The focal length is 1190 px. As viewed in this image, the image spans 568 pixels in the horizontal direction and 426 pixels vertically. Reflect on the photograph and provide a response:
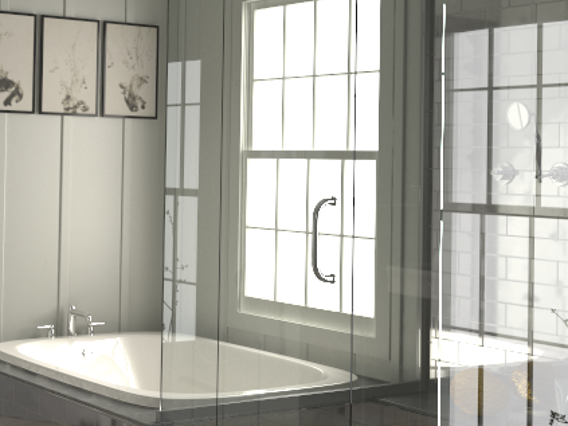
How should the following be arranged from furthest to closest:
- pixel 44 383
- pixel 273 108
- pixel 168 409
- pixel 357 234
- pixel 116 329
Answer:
pixel 116 329 > pixel 44 383 > pixel 168 409 > pixel 273 108 > pixel 357 234

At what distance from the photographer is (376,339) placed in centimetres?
310

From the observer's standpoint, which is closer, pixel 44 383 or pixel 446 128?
pixel 446 128

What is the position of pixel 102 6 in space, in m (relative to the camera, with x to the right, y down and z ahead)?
(-0.86, -0.99, 5.58)

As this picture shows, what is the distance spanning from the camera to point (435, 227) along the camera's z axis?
116 inches

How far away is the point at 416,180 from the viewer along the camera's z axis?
298cm

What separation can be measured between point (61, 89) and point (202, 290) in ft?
6.83

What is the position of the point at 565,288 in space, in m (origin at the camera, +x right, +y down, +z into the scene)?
(0.73, 0.19, 3.22)

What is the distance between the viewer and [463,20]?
2943mm

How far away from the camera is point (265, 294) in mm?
3449

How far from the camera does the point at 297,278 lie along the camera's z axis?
3337mm

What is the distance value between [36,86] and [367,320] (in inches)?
109

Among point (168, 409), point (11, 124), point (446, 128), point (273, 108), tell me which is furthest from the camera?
point (11, 124)

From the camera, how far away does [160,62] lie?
5.80 m

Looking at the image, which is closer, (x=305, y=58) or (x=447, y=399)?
(x=447, y=399)

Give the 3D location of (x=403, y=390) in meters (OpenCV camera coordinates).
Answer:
(0.29, 0.44, 3.03)

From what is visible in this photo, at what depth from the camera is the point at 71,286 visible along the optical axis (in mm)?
5545

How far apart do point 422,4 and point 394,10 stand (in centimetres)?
10

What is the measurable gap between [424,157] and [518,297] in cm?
45

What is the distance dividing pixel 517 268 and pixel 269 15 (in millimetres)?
995

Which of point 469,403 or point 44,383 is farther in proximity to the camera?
point 44,383

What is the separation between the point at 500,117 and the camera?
3038 mm

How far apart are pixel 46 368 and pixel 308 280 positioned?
1.67 m
